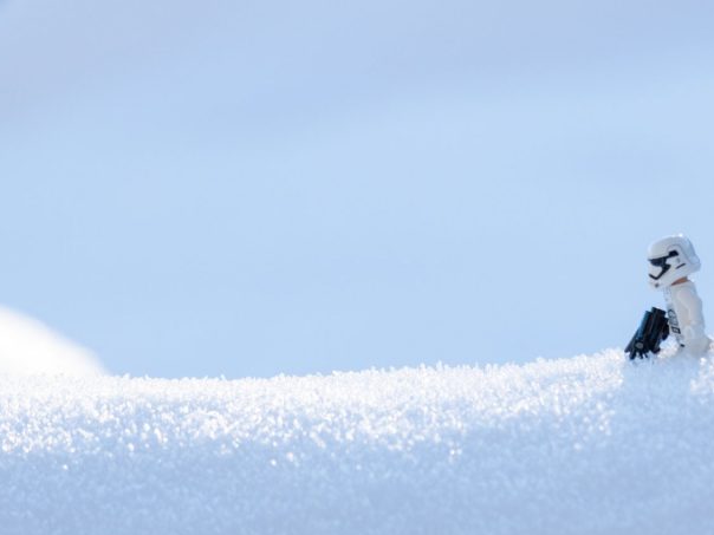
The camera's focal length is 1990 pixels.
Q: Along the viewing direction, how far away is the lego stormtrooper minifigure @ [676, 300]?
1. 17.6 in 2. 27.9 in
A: 1.
